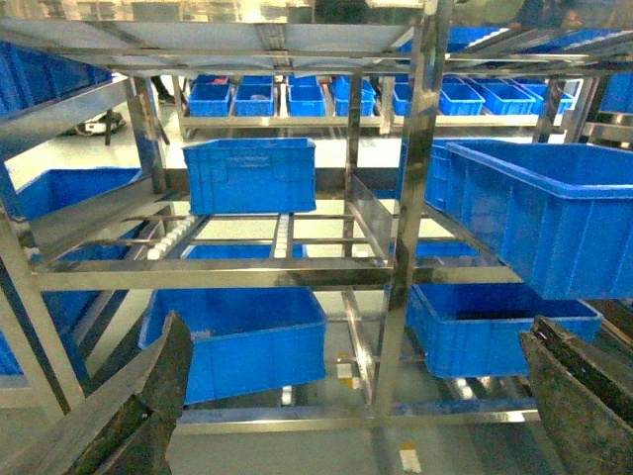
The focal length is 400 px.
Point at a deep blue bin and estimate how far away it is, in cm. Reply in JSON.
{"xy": [244, 175], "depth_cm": 96.0}
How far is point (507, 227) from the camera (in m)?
0.68
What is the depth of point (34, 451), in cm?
6.6
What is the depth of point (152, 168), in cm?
128.8
